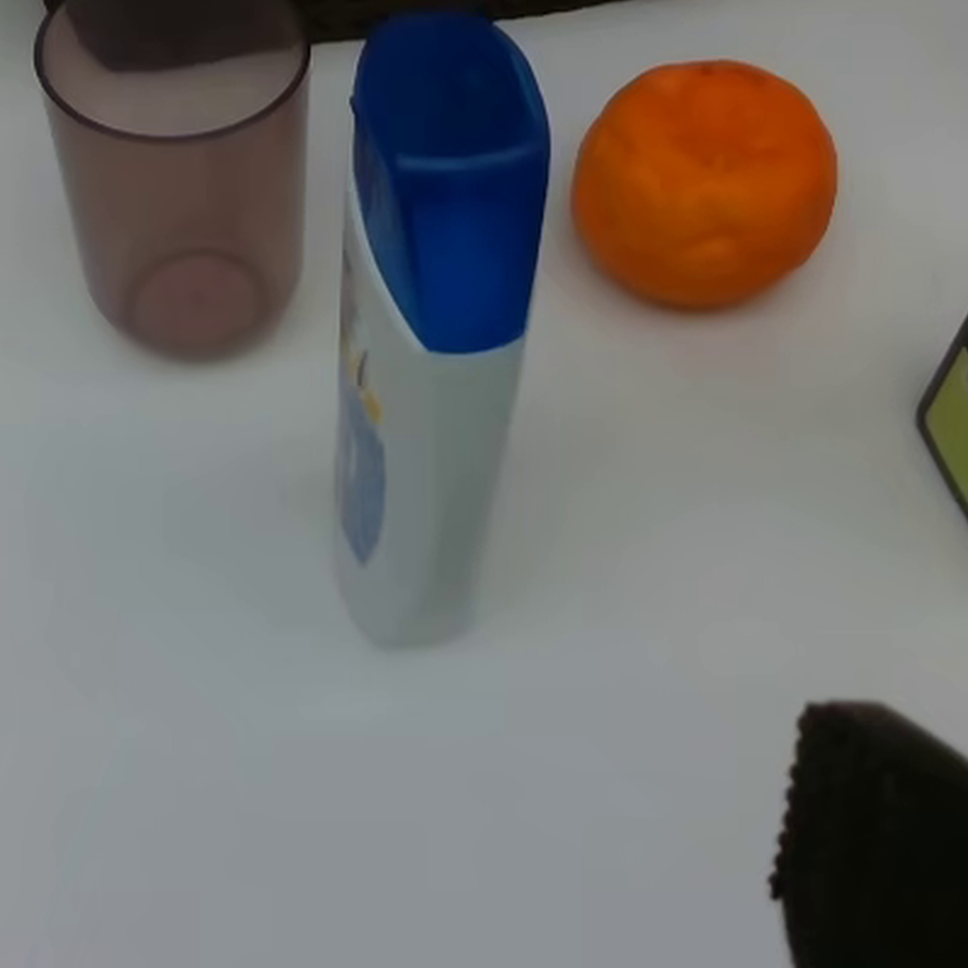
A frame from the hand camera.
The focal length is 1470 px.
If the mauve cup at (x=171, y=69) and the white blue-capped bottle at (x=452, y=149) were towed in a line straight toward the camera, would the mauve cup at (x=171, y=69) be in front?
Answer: no
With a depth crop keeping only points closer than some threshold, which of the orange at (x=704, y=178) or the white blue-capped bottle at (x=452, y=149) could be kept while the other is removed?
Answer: the white blue-capped bottle
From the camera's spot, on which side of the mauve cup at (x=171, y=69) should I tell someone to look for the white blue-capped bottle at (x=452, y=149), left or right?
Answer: right
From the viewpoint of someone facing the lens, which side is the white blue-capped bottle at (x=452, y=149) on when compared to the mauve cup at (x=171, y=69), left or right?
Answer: left
